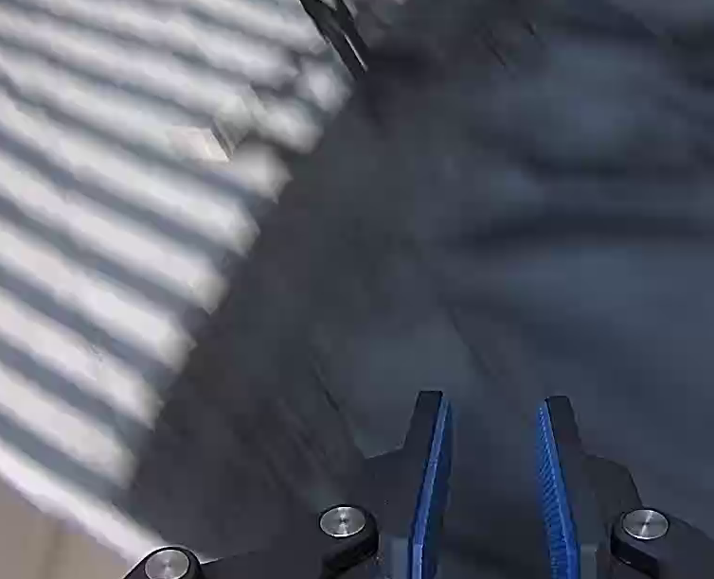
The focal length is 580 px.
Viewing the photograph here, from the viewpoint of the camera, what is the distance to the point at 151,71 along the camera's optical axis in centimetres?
26.8

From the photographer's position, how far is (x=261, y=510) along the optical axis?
0.201 metres

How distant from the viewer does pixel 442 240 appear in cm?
22.6

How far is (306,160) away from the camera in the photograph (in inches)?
9.66

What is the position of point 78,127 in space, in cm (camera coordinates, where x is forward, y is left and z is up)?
(26.0, 14.2, 7.5)

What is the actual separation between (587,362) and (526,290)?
0.116 feet

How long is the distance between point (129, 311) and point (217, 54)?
13.0 centimetres

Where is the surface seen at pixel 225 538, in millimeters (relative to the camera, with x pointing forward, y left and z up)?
(198, 51, -90)

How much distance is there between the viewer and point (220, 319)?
22.5cm

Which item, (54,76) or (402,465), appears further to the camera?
(54,76)

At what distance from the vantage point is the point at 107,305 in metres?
0.230

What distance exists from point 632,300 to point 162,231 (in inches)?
7.58

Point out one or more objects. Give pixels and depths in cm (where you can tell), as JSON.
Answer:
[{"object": "dark pants", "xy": [681, 179]}, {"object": "striped bed", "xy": [45, 179], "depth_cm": 25.1}]

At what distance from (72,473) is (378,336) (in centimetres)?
13.7

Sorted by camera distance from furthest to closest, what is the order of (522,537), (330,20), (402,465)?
(330,20) → (522,537) → (402,465)

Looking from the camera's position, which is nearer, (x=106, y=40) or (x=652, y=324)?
(x=652, y=324)

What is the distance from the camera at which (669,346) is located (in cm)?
19.8

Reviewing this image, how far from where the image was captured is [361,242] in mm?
232
